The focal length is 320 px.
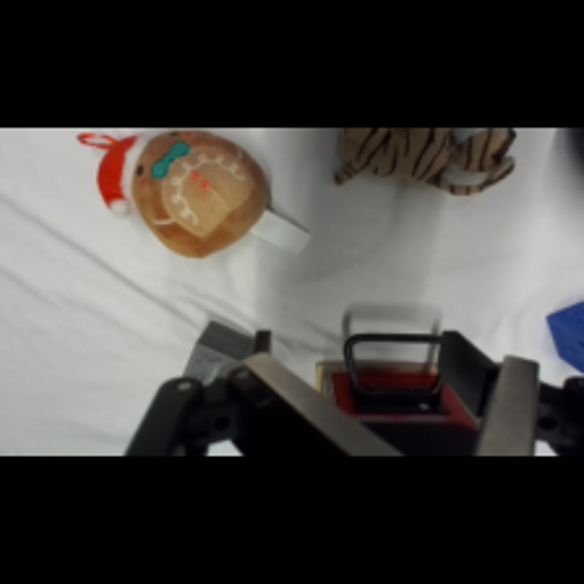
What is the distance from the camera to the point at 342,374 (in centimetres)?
34.1

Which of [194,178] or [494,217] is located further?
[494,217]

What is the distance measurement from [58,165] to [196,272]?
162mm

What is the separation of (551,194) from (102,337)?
0.48 m

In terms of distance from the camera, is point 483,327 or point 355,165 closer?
point 355,165

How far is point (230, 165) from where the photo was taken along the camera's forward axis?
236 millimetres

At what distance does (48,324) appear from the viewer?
36.0 centimetres

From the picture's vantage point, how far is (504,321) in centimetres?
33.7

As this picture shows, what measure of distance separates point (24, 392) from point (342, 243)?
429mm

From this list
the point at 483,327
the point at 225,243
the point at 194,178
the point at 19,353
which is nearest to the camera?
the point at 194,178

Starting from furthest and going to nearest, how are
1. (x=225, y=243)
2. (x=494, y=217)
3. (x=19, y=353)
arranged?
1. (x=19, y=353)
2. (x=494, y=217)
3. (x=225, y=243)

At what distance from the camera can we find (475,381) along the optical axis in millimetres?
119

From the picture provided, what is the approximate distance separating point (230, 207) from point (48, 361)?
316mm

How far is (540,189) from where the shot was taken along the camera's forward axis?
0.29 meters

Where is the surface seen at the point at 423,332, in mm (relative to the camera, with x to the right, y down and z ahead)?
(142, 40, 344)

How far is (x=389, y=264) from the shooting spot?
321 mm

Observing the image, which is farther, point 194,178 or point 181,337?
point 181,337

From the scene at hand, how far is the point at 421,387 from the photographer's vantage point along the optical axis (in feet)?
1.05

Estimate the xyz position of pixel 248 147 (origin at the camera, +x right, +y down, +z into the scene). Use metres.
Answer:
(-0.041, -0.137, 0.290)

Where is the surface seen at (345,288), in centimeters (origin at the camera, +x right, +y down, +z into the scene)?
(5.5, -0.9, 33.2)

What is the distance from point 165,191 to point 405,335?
0.24m

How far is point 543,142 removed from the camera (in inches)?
10.95

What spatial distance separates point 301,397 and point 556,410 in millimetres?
82
